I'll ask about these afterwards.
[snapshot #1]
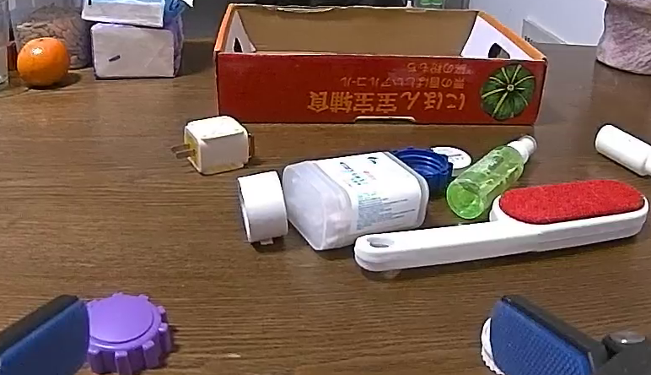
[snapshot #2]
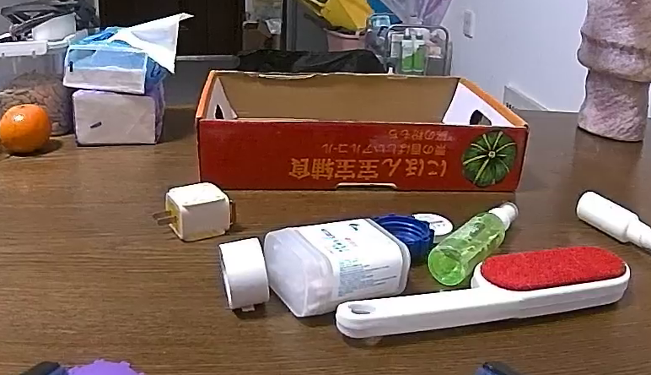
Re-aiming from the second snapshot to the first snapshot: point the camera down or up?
down
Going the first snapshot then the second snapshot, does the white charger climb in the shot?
no
